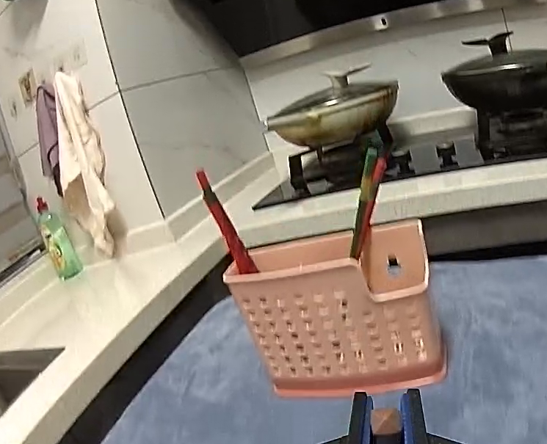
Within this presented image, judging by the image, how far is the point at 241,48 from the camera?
130.9cm

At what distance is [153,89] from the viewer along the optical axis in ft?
3.360

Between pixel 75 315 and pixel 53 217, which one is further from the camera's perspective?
pixel 53 217

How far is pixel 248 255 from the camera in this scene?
1.552 feet

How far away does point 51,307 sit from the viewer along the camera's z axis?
3.069ft

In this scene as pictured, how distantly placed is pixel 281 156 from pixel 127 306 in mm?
858

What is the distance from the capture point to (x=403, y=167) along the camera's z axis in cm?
91.8

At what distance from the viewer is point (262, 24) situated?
4.020 feet

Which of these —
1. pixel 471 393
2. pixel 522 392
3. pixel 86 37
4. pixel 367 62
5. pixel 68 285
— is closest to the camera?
pixel 522 392

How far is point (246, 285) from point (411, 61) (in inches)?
40.68

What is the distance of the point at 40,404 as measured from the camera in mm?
524

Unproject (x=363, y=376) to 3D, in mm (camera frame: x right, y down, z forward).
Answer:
(85, 149, 418)

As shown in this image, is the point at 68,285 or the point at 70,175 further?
the point at 68,285

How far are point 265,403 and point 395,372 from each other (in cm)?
14.7

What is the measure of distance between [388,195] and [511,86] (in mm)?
340

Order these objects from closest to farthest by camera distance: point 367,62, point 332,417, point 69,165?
point 332,417 → point 69,165 → point 367,62

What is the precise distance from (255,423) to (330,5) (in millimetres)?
1074

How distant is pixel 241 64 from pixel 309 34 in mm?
264

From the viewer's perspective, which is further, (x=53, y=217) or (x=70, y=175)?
(x=53, y=217)

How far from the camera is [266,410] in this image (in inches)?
17.63

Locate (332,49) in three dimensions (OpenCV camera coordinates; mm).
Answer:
(152, -518, 1290)

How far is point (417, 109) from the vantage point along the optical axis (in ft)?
4.139

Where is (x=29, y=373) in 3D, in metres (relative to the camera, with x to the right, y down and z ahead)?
(-0.413, 0.219, 0.639)
